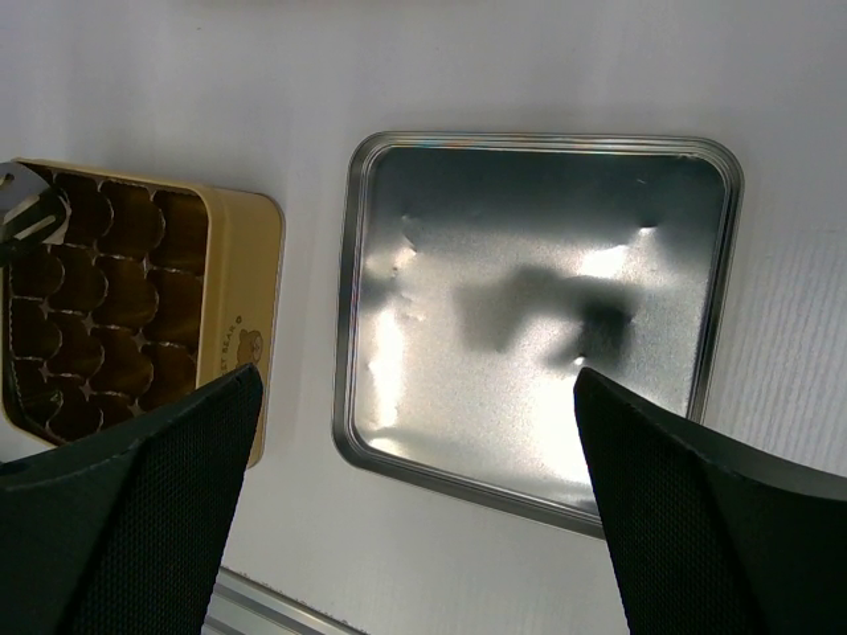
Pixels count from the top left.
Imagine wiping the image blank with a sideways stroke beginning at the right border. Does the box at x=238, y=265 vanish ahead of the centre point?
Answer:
no
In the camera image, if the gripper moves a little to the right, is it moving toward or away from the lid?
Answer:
toward
